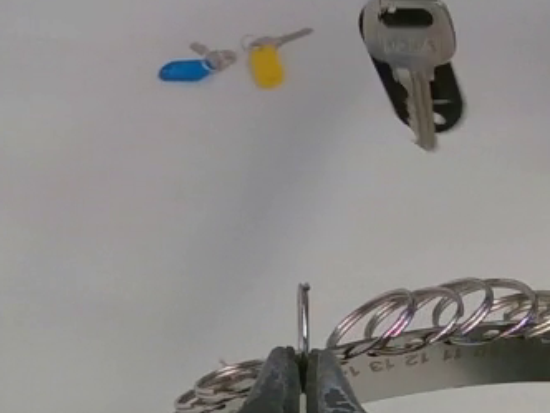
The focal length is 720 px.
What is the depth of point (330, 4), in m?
0.607
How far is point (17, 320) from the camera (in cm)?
45.6
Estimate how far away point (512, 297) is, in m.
0.150
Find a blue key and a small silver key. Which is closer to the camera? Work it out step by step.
Blue key: at (183, 70), depth ≈ 58.3 cm
Small silver key: at (408, 27), depth ≈ 18.5 cm
Compare the depths: 18.5 < 58.3
Answer: small silver key
